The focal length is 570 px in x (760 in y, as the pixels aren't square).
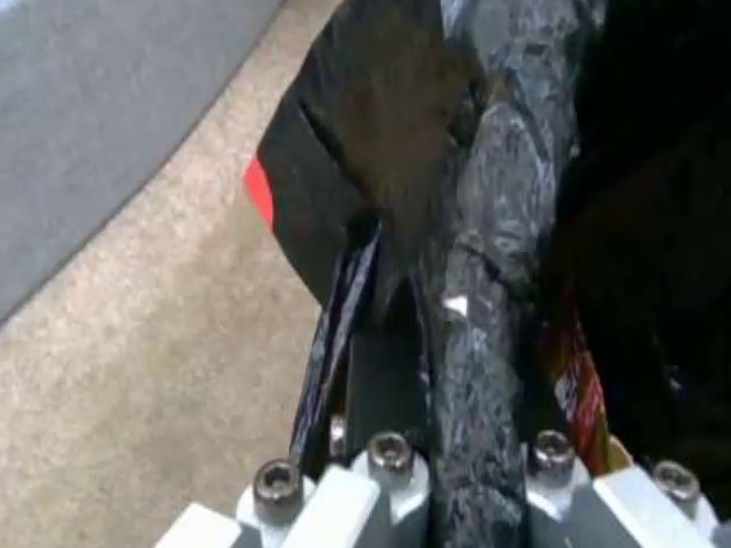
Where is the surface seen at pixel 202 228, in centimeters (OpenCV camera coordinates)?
(-14.7, -3.1, 51.9)

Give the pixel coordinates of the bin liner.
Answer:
(488, 249)

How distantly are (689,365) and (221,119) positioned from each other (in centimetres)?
47.0

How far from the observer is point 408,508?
91mm

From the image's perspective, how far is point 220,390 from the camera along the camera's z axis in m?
0.445

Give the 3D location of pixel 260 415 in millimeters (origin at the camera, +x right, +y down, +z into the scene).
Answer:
(-81, 83, 438)

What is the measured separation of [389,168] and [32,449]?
0.387 m

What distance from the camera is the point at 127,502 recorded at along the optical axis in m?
0.401

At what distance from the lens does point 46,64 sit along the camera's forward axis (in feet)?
1.345

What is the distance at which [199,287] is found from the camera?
490 millimetres

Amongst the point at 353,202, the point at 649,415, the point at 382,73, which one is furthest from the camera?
the point at 649,415

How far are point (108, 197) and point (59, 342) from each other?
10.3cm

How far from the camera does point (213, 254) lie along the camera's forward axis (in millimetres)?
506

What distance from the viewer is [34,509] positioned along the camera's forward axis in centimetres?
39.5

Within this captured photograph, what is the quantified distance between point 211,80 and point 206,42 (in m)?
0.030

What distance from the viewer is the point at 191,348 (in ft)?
1.514

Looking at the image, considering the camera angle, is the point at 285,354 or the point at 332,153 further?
the point at 285,354

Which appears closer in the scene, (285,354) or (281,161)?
(281,161)
